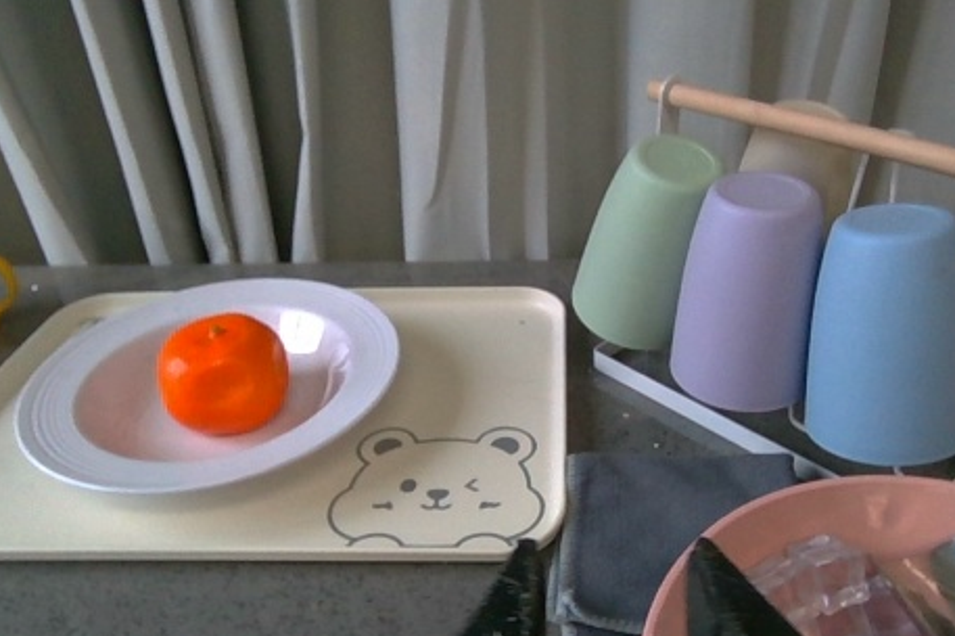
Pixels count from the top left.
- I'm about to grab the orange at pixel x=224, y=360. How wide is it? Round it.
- about 3 inches
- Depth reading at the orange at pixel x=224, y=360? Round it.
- about 19 inches
